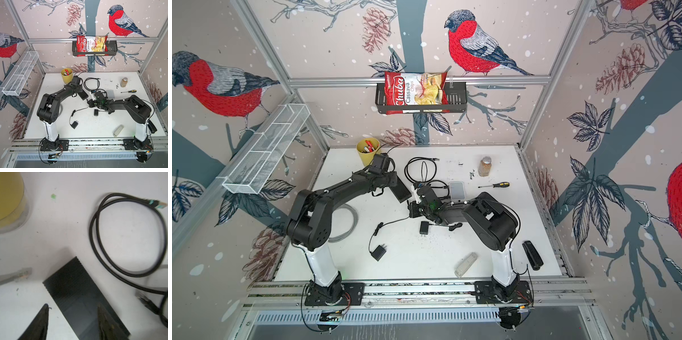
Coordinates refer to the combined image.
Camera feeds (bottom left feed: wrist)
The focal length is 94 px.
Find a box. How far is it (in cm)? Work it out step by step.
Position in the image: (75, 288)
Edge pixels: (67, 320), (103, 295)
Size in pixels = sqrt((103 - 67)**2 + (320 - 295)**2) = 44 px
Actual size ~ 6.6 cm
Distance from the camera = focal length * actual size / size in pixels = 94 * 6.6 / 44 = 14.1 cm
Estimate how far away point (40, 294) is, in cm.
16.4
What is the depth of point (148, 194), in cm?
24.2
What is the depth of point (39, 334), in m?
0.071
